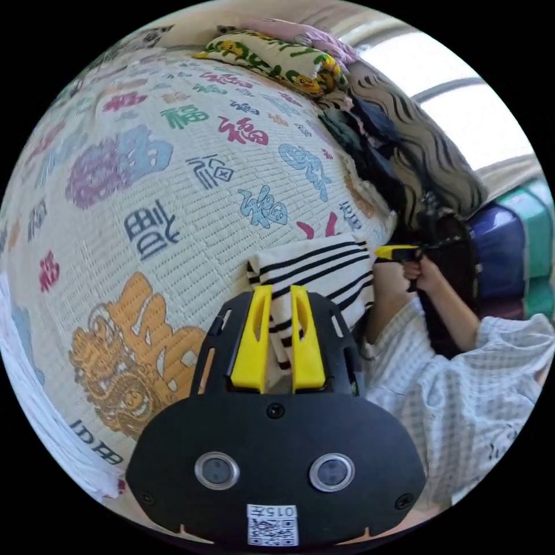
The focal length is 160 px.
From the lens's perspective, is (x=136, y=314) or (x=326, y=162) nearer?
(x=136, y=314)

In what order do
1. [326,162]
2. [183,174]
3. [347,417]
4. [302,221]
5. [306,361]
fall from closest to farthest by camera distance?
[347,417]
[306,361]
[183,174]
[302,221]
[326,162]

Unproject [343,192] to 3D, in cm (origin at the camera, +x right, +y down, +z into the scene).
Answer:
(19.5, -28.1, 43.5)

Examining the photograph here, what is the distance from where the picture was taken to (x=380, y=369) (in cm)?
31.8

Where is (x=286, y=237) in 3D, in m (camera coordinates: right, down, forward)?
(0.011, -0.079, 0.280)

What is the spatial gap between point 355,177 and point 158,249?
641mm

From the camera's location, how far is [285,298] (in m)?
0.220

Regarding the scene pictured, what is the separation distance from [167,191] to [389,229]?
852 mm

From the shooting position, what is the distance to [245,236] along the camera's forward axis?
23.7 centimetres

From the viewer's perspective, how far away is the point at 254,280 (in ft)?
0.732

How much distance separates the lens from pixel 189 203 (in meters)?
0.196

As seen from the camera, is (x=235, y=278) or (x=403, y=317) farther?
(x=403, y=317)

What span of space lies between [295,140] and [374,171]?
0.293 meters

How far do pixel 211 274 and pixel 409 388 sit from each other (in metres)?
0.458

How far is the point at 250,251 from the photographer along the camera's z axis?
238 mm

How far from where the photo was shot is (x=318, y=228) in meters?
0.332

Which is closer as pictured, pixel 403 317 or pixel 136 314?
pixel 136 314

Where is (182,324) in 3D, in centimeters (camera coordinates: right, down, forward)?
(-11.9, 5.0, 17.2)

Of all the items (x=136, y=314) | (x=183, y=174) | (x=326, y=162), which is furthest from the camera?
(x=326, y=162)

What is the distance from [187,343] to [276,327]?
4.60 inches

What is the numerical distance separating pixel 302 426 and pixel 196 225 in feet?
0.777

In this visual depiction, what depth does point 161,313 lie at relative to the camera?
0.160m

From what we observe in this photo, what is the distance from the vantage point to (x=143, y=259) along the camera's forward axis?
0.513 feet
